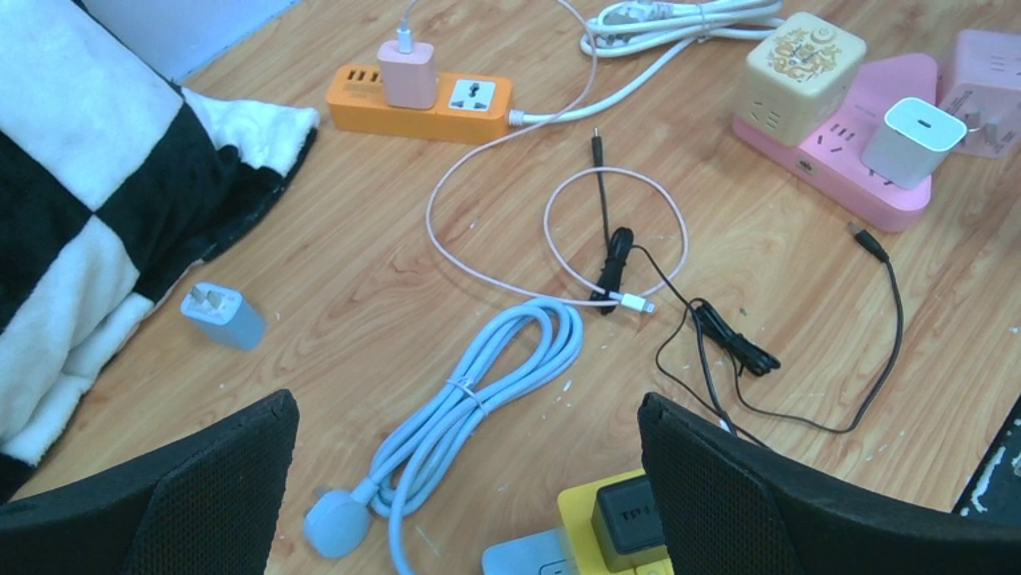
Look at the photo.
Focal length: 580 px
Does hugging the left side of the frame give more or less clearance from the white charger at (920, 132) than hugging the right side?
More.

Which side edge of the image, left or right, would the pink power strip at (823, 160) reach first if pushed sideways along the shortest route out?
Right.

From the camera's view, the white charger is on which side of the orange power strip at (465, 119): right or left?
Right.

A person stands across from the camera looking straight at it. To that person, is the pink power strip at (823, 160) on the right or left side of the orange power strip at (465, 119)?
Left.

